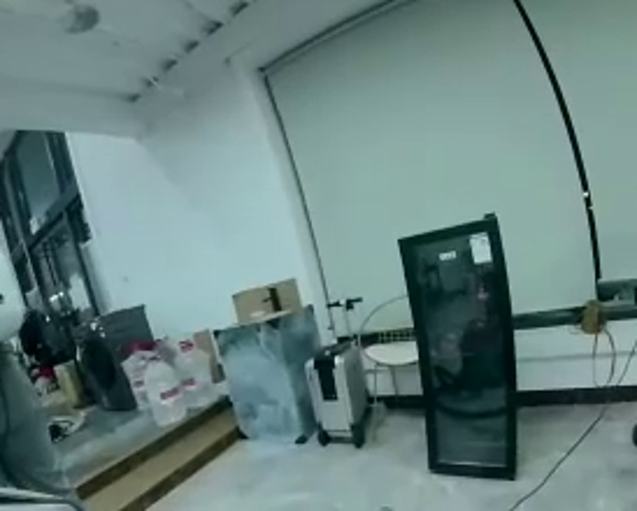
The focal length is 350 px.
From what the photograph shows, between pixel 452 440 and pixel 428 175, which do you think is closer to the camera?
pixel 452 440

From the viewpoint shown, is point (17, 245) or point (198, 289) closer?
point (198, 289)

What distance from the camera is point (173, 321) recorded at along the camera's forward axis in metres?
3.121

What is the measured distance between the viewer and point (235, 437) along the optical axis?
2.175 metres

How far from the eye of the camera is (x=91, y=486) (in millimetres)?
1396

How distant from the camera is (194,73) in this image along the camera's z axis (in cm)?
276.1

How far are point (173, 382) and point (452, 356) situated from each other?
6.398ft

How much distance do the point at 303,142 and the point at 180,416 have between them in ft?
7.488

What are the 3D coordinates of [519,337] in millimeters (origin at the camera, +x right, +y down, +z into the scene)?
(1279, 436, 2163)

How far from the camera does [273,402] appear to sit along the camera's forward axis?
207.5 cm

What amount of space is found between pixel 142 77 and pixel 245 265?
1838 mm

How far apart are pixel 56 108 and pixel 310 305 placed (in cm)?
244.0

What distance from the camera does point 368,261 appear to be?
2608 mm

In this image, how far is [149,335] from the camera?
110.34 inches

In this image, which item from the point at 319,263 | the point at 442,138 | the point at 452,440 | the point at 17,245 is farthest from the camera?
the point at 17,245

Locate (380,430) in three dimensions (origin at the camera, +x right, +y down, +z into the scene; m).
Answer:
(0.428, 1.041, 2.024)

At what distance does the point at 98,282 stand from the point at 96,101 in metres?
2.476

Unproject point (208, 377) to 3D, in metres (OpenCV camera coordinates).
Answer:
(-0.895, 0.993, 2.681)

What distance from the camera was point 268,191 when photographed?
2655 mm

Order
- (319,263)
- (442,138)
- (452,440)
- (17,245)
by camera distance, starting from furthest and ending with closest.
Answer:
(17,245), (319,263), (442,138), (452,440)

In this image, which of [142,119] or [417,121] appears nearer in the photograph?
[417,121]

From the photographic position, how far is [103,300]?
4.063 meters

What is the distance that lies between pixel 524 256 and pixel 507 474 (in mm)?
1342
